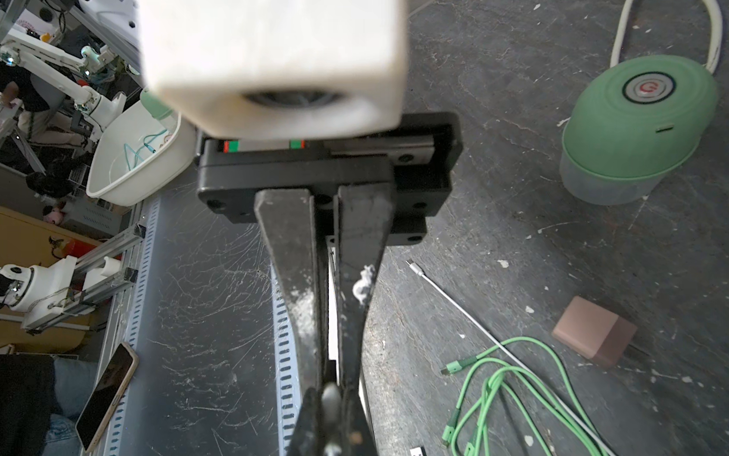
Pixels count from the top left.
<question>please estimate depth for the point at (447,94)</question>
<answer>47.0 cm.</answer>
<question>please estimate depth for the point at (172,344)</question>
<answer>49.6 cm.</answer>
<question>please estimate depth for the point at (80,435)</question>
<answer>48.6 cm.</answer>
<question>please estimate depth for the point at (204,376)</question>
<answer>44.2 cm.</answer>
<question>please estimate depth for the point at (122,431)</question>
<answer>46.7 cm.</answer>
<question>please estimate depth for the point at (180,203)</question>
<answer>65.3 cm.</answer>
